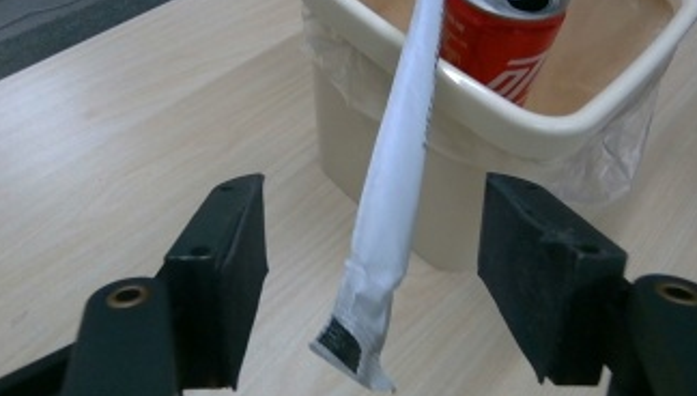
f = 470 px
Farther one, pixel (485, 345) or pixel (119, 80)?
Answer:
Pixel (119, 80)
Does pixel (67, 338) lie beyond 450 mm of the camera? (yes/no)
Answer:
No
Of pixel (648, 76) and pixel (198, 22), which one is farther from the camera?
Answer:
Pixel (198, 22)
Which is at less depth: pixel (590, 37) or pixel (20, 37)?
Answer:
Pixel (590, 37)
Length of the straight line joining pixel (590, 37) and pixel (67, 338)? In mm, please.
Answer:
357 mm
